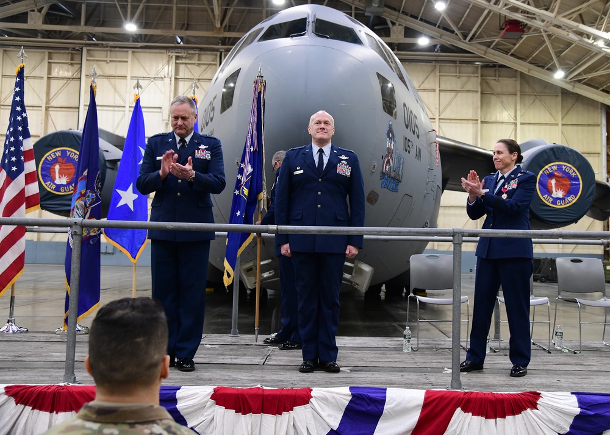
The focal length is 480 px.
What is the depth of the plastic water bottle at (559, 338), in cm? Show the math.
Edges: (559, 324), (557, 349)
True span ≈ 22.8 cm
Span in the image = √((559 - 557)² + (349 - 324)²) = 25 px
Distance = focal length · true span / span in the image = 480 · 22.8 / 25 = 437.8 cm
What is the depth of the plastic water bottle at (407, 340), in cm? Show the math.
Edges: (407, 326), (407, 352)
True span ≈ 21.0 cm
Span in the image = 352 - 326 = 26 px
Distance = focal length · true span / span in the image = 480 · 21.0 / 26 = 387.7 cm
